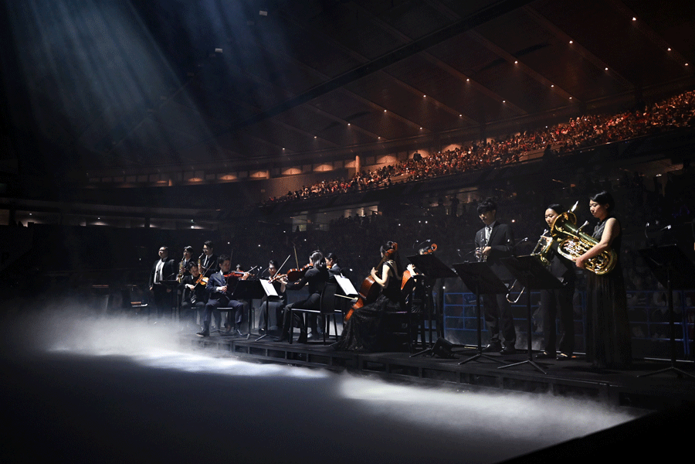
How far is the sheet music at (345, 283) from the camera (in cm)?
590.2
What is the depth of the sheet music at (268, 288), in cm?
656.6
